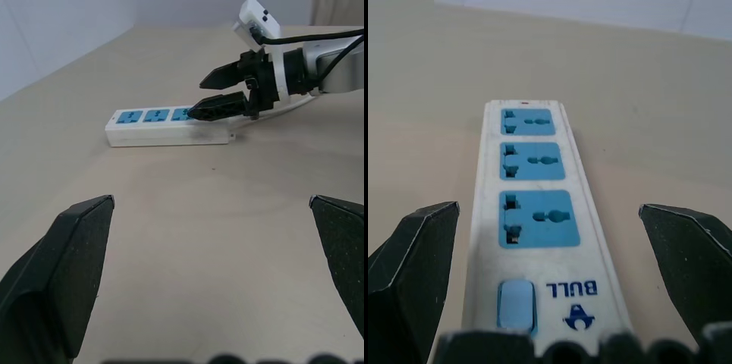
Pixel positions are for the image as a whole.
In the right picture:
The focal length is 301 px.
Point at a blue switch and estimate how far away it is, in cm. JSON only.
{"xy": [517, 305], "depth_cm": 9.6}
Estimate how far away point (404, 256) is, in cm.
6.4
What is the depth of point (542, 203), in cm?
13.2
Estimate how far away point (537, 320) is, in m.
0.09
